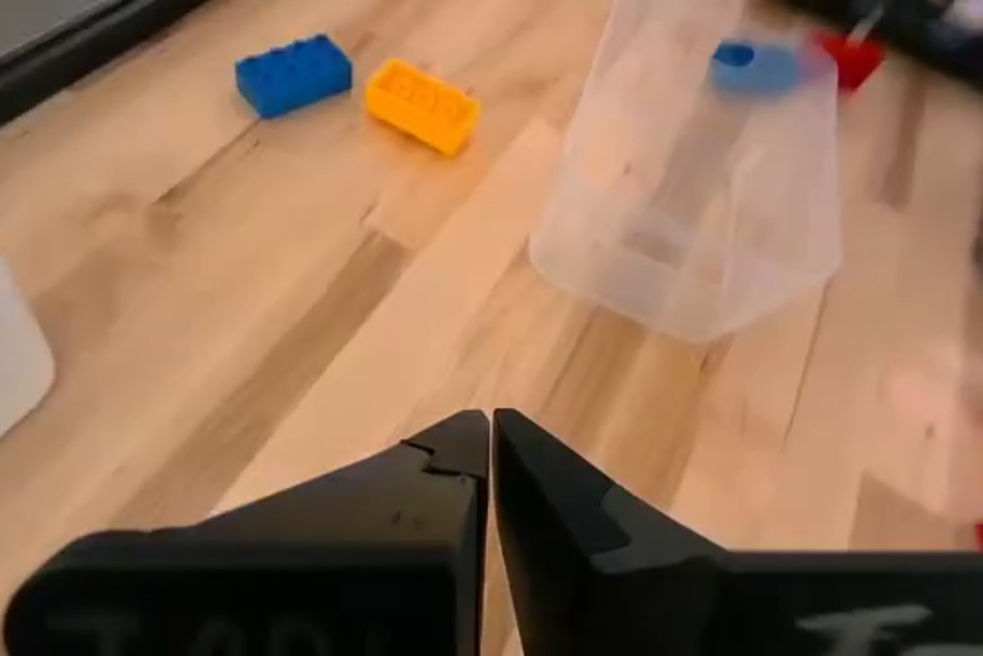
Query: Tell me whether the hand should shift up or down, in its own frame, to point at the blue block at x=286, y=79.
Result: The gripper should go up.
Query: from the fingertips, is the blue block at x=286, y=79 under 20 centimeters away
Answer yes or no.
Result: no
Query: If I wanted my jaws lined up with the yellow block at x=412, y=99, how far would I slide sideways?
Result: I'd say 26 millimeters left.
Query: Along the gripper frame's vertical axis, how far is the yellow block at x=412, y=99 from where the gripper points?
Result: You'd move 67 millimeters up.
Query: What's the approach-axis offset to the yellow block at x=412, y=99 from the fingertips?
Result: 296 millimeters forward.
